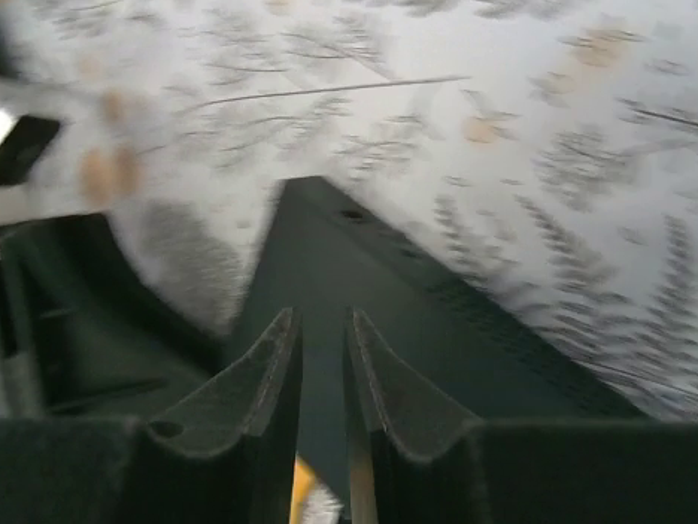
1. depth from camera for the spot at pixel column 84, row 33
Give it in cm.
Roughly 33.7 cm
2. The spot at pixel column 279, row 400 is it farther from camera than the spot at pixel column 461, row 247? Reply YES or NO.
NO
3. Determine the additional camera distance of the spot at pixel column 199, row 172 over the spot at pixel column 355, row 156. Give it in cm.
Roughly 6.4 cm
